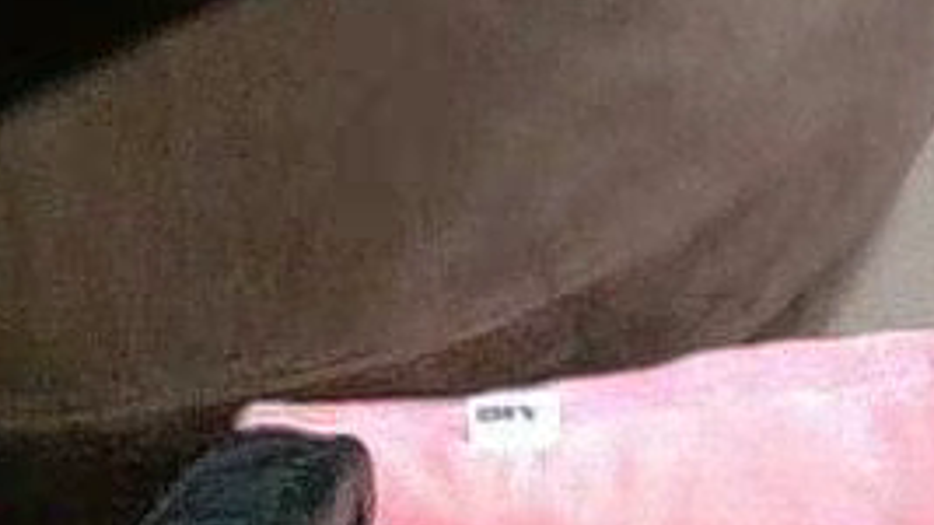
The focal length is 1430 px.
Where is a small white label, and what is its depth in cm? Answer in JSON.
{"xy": [508, 421], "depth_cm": 45.2}
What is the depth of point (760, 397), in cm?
46.4
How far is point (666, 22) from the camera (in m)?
0.504
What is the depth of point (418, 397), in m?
0.479
